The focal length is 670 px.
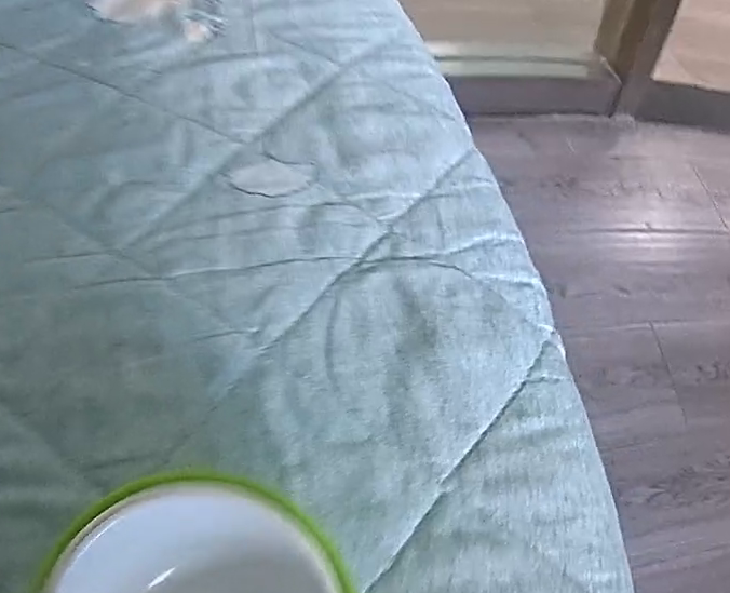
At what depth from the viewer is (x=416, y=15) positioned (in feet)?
3.56

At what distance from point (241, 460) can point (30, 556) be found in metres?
0.11

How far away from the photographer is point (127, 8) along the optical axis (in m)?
0.49

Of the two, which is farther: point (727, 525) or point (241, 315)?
point (727, 525)

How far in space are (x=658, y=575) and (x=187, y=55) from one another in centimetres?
77.5

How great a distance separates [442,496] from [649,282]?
2.746 feet

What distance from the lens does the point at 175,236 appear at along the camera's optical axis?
36.0cm

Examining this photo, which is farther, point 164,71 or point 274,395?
point 164,71

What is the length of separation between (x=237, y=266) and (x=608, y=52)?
3.556ft

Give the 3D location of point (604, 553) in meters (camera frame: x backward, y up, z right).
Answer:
(-0.277, -0.109, 0.115)

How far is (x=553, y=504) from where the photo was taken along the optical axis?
0.29 meters

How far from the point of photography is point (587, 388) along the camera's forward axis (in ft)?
2.89

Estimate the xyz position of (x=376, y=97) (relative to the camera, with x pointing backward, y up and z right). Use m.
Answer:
(-0.431, 0.134, 0.012)

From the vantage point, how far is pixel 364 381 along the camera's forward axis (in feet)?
1.04

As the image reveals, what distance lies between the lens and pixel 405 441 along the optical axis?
30.2 cm

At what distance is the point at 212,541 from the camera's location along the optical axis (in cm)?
22.2

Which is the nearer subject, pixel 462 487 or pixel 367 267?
pixel 462 487

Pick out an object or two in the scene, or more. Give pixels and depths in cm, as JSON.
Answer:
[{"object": "green bowl", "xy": [345, 589], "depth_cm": 21.1}]
